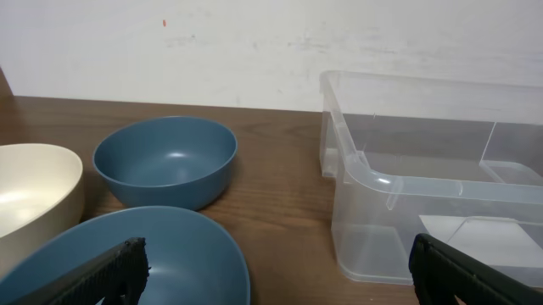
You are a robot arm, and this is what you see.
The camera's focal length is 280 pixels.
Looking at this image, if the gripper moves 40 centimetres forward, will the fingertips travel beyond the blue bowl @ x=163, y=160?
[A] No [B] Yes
[B]
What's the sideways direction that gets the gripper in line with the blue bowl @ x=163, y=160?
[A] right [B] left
[B]
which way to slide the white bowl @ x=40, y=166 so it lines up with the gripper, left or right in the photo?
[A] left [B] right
[B]
